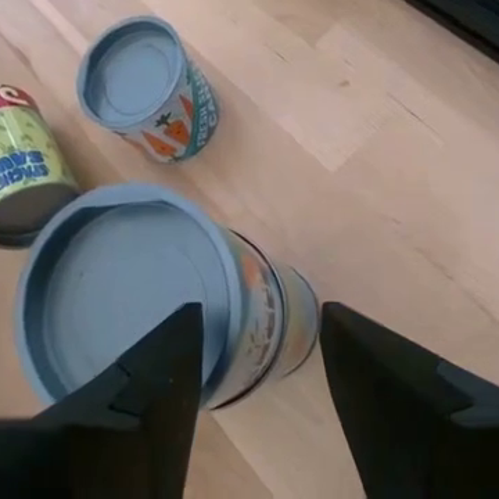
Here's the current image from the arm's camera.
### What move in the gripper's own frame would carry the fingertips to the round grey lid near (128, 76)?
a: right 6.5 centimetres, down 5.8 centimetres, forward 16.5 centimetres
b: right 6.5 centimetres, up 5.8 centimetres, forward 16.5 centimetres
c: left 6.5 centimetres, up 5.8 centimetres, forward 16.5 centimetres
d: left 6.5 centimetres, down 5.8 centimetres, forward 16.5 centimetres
c

